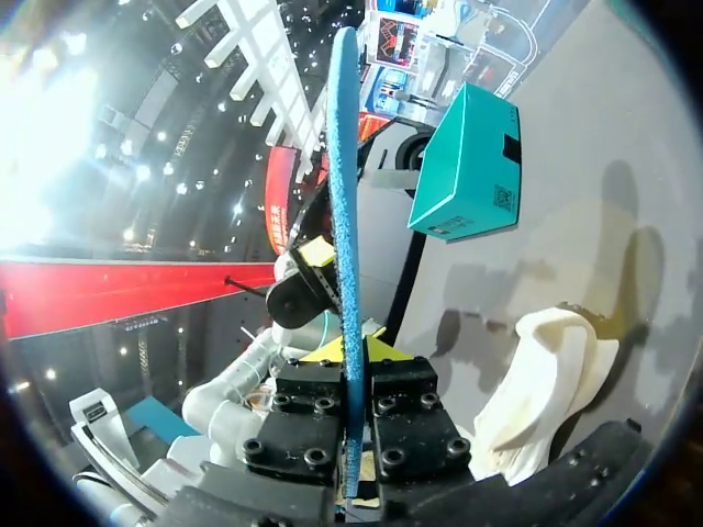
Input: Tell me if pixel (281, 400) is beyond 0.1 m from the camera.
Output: no
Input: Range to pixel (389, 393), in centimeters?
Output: Approximately 7.4 cm.
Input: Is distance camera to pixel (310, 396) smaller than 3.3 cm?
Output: no
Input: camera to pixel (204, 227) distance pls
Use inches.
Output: Pixel (204, 227) sits about 201.1 in away.
